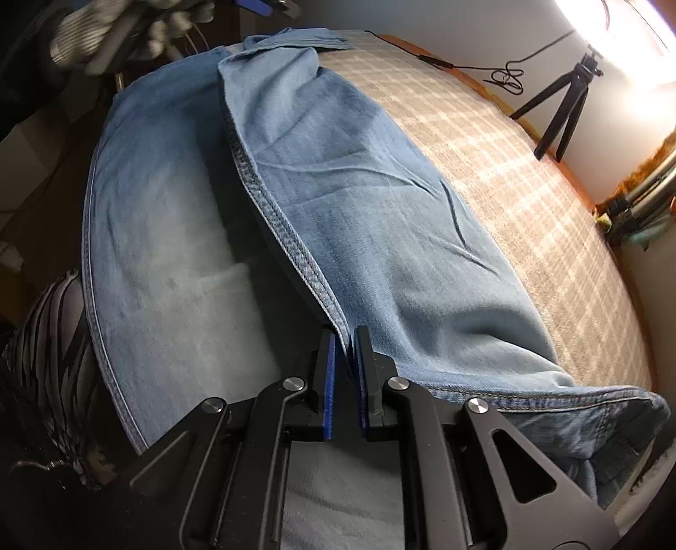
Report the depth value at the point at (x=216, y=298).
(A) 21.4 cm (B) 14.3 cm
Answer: B
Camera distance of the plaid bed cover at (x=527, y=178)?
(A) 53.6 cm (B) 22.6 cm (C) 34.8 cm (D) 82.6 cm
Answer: B
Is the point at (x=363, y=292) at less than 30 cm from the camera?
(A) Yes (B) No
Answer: A
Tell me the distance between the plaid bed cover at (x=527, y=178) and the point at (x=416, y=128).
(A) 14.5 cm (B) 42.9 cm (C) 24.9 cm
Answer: A
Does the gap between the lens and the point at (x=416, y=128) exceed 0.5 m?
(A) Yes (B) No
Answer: B
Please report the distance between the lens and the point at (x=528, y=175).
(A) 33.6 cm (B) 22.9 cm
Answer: B
